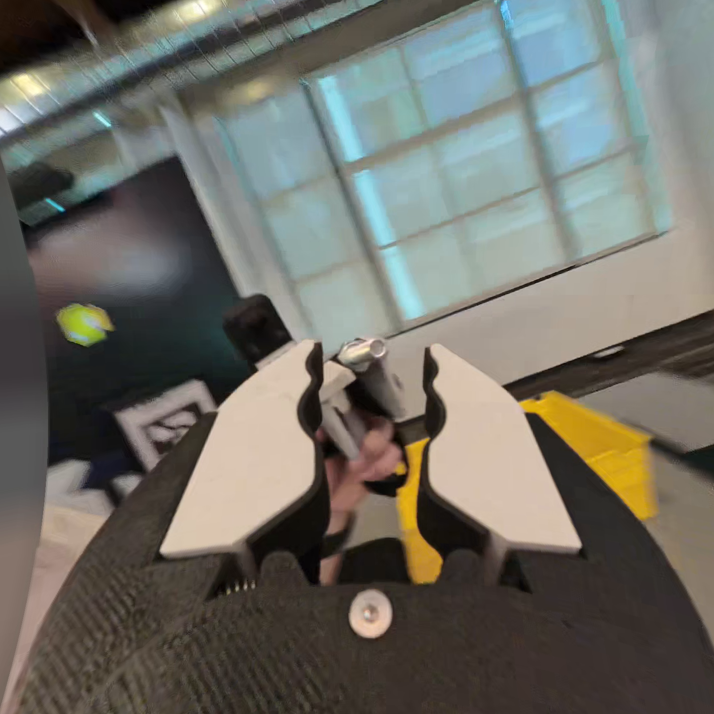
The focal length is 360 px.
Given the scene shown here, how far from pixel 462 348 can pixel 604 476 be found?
8.604 feet

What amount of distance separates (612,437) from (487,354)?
2.61 metres

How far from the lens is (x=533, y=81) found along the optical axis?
2.65 meters

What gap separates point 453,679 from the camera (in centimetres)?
4.3

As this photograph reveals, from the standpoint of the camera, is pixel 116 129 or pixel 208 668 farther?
pixel 116 129

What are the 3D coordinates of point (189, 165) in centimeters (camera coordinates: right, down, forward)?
(-111.5, -130.2, 253.5)

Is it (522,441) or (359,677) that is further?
(522,441)

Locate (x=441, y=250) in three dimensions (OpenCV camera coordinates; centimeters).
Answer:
(70.3, -86.3, 288.7)

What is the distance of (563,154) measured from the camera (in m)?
2.70

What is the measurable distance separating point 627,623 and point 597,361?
10.827ft

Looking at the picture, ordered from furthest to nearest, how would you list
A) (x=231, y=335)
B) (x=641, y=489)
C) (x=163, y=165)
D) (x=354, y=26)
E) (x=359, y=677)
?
(x=354, y=26)
(x=163, y=165)
(x=641, y=489)
(x=231, y=335)
(x=359, y=677)

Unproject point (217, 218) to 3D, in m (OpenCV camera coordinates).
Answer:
(-0.962, -0.980, 2.617)

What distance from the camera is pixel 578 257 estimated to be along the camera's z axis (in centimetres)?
279.9

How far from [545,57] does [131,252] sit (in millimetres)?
3144

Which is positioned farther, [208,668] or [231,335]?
[231,335]

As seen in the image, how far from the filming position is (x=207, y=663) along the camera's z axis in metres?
0.05

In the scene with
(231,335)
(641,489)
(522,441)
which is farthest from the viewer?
(641,489)

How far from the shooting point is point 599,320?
2786 mm

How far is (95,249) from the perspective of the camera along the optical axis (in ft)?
4.92

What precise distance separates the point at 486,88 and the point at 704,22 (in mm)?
1306

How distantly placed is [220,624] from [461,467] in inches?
2.00

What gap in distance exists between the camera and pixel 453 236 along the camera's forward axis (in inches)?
112.71

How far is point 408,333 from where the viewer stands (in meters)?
2.94
